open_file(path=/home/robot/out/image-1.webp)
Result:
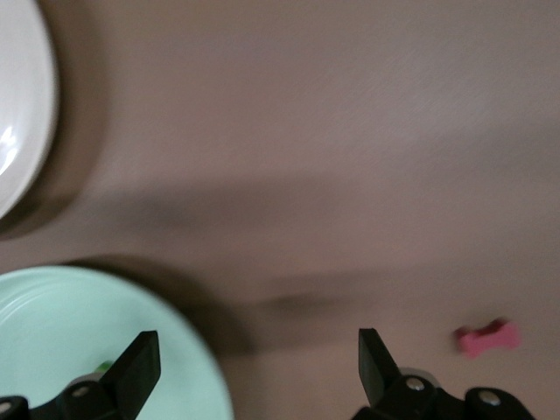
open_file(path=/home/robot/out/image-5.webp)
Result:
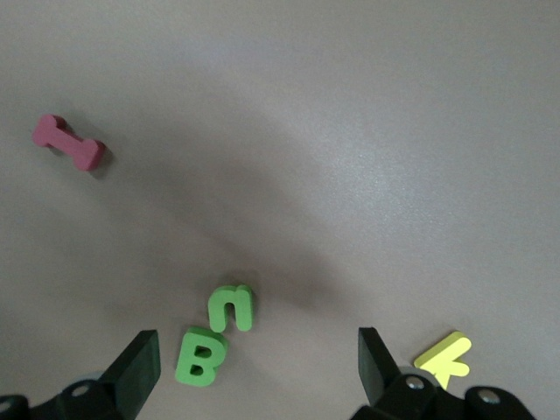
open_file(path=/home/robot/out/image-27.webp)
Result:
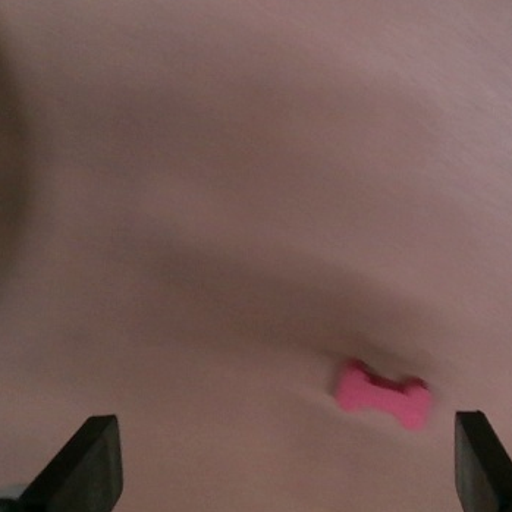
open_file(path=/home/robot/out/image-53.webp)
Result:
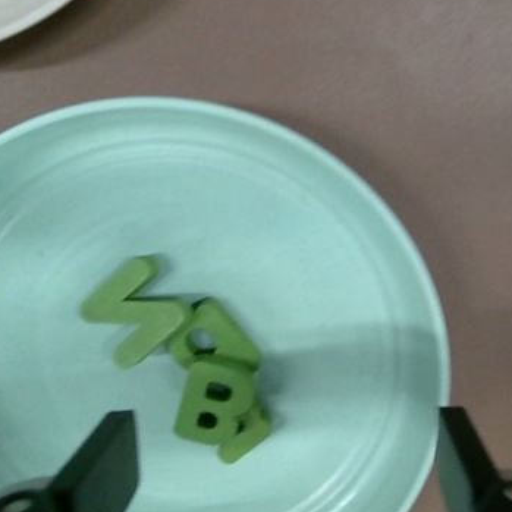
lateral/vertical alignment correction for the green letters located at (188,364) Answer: left 3.9 centimeters, then up 0.0 centimeters
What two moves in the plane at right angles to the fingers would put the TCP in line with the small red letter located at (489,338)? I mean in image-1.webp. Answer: right 13.8 centimeters, then down 2.3 centimeters
